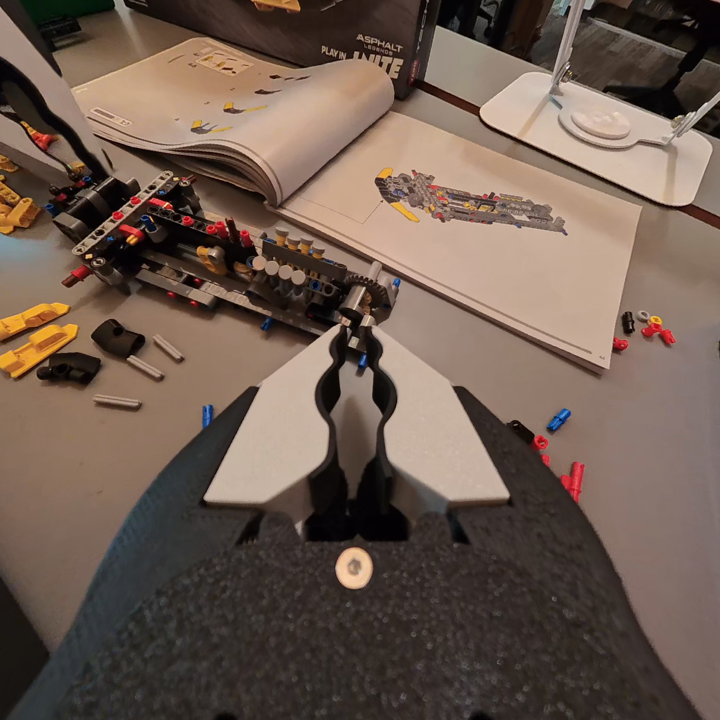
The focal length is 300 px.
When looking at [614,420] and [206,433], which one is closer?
[206,433]

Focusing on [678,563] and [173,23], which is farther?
[173,23]

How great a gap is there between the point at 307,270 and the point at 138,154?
0.214 metres

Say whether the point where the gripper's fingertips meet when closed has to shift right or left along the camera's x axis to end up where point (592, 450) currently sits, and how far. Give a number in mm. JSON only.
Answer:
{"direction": "right", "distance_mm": 134}

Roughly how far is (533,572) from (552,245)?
0.263 m

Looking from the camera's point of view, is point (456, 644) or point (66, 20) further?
point (66, 20)

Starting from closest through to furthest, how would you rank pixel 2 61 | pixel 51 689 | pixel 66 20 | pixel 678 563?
1. pixel 51 689
2. pixel 678 563
3. pixel 2 61
4. pixel 66 20

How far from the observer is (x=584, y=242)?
0.248 metres

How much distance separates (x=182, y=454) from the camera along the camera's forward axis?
74mm

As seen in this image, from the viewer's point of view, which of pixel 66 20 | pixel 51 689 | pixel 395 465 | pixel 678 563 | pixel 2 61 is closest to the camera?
pixel 51 689

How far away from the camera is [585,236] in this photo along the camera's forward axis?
0.252 meters

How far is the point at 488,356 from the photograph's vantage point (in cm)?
19.6

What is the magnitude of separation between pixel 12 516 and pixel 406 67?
0.458 meters

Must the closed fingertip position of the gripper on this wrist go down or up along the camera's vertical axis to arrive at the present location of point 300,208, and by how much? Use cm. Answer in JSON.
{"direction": "up", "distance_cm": 10.5}

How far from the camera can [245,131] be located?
0.732 ft

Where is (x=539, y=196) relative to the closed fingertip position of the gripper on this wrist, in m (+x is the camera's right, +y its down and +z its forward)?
(0.162, -0.132, 0.120)

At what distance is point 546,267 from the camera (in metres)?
0.232

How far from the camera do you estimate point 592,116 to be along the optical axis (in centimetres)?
32.8

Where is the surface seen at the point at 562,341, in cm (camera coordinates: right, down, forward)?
(13.5, -1.2, 20.1)

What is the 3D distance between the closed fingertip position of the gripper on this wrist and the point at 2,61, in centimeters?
26.9

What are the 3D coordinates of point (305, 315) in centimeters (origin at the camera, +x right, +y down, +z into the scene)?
(-3.5, -2.9, 19.4)

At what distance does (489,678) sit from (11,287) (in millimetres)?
297

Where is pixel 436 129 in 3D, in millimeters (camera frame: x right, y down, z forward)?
(78, -235, 307)

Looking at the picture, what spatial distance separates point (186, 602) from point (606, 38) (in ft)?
12.411

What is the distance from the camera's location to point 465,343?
0.199 m

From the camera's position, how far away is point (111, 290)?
19.8 cm
